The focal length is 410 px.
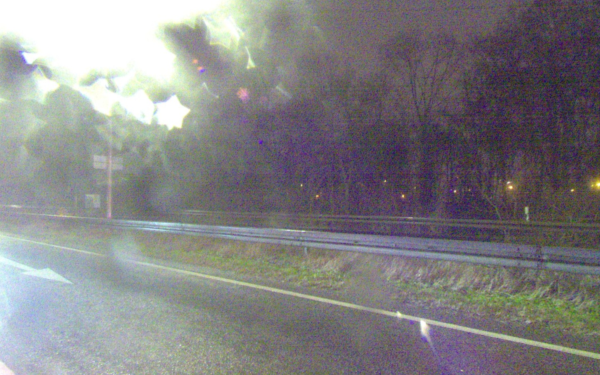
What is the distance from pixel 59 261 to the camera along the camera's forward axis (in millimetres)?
9268

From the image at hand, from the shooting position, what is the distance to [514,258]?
5429 mm

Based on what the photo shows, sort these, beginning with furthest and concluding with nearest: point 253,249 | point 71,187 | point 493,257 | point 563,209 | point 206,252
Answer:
1. point 71,187
2. point 563,209
3. point 206,252
4. point 253,249
5. point 493,257

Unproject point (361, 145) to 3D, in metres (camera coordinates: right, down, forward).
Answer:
(3.89, -2.56, 25.93)

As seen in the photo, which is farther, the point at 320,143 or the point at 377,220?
the point at 320,143

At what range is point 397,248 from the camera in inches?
256

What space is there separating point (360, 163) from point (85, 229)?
15.6 m

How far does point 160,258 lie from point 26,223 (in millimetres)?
14080

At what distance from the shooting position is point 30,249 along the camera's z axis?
11.7 metres

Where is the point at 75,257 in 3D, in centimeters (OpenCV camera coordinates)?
(-548, 166, 1001)

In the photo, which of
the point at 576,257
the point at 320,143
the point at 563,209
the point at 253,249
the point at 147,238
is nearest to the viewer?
the point at 576,257

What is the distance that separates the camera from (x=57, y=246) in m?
12.4

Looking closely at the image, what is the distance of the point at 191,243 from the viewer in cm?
1015

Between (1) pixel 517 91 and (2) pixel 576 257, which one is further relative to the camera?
(1) pixel 517 91

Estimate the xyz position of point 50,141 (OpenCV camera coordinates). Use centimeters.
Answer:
(-3891, -689, 6382)

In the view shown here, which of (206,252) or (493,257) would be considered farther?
(206,252)

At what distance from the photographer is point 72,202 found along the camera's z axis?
51.3 metres

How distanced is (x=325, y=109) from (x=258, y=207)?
38.1ft

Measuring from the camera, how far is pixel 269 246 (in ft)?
30.5

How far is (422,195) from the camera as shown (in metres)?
20.9

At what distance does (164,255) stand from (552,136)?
1074 inches

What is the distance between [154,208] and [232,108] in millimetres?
16048

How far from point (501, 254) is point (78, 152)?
5724 cm
